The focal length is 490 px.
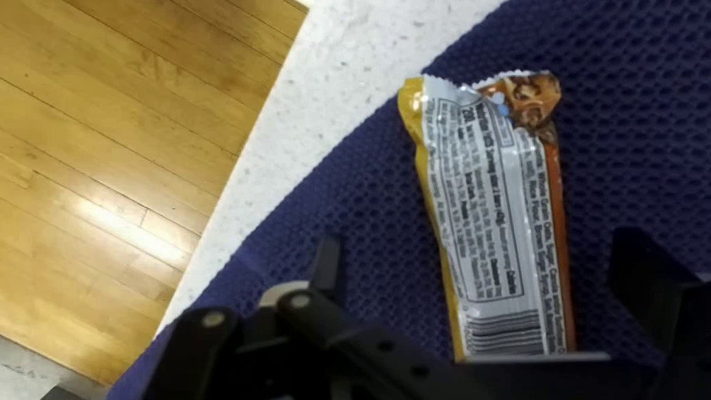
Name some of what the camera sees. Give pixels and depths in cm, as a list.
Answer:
- snack bar (489,220): 14.7 cm
- blue cloth (678,124): 15.3 cm

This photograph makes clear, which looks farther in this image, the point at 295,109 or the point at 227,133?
the point at 227,133

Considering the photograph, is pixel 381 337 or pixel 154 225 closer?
pixel 381 337

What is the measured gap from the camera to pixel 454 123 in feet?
0.480

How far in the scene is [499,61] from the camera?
154 millimetres

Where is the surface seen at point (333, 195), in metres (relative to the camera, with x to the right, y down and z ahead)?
(-0.008, -0.002, 0.179)

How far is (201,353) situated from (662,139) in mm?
151

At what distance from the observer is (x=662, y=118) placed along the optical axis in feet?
0.504

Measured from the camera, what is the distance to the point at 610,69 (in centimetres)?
14.8

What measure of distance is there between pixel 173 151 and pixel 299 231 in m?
1.042

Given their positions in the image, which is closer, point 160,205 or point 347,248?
point 347,248

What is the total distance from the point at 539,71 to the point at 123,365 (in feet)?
4.944

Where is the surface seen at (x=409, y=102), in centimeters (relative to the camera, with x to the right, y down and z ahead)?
(1.6, -3.0, 14.9)

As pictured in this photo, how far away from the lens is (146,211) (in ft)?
3.979

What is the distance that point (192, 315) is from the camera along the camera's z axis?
4.36 inches

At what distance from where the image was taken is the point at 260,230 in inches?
7.35

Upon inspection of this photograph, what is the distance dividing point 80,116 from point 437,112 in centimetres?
119.8

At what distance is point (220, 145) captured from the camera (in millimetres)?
1123
